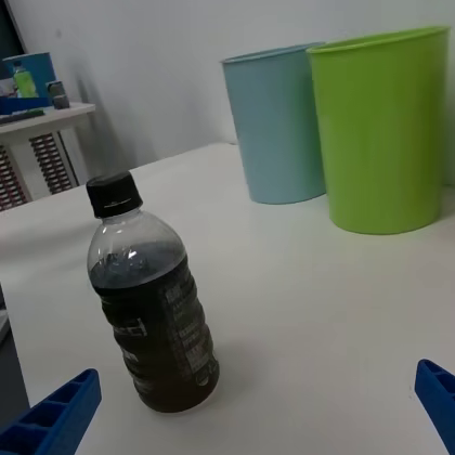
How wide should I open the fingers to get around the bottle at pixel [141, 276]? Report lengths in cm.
Just about 6.4 cm.
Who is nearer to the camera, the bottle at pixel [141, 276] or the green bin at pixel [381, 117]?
The bottle is closest.
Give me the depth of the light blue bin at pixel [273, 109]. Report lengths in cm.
About 61.4 cm from the camera.
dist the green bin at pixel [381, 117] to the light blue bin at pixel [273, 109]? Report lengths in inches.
Looks like 7.7 in.
